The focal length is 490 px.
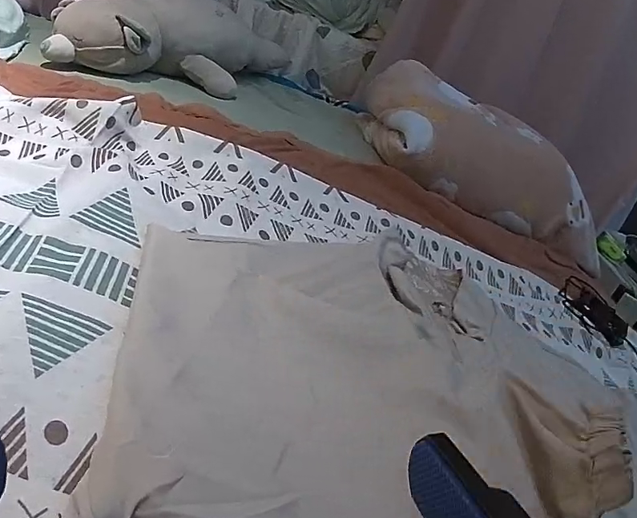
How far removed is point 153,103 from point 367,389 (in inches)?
22.64

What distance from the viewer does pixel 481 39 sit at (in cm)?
133.7

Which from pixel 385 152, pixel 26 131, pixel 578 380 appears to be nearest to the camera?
pixel 26 131

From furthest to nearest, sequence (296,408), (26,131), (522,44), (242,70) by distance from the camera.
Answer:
(522,44)
(242,70)
(26,131)
(296,408)

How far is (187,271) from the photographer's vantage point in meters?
0.392

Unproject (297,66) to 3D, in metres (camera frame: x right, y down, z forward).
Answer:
(-0.039, -0.550, 1.350)

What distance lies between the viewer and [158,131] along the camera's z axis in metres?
0.599

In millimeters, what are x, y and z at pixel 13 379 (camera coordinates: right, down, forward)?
(-171, 68, 237)

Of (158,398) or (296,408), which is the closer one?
(158,398)

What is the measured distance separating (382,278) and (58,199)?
0.333 metres

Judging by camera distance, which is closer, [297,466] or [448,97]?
[297,466]

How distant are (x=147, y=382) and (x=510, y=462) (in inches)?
11.70

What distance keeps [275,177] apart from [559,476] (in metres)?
0.477

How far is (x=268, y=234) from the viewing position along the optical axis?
53.2 centimetres

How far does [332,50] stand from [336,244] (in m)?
1.063

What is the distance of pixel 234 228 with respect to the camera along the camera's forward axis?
1.669 ft

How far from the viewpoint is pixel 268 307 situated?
1.315 ft

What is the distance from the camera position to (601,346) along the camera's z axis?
2.323 feet

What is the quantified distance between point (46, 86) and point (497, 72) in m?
1.258

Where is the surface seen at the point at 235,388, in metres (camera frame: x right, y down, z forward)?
(-0.052, 0.084, 0.310)

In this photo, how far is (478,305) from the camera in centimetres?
59.3

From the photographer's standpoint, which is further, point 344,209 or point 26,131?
point 344,209

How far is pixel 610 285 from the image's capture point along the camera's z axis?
1.462m
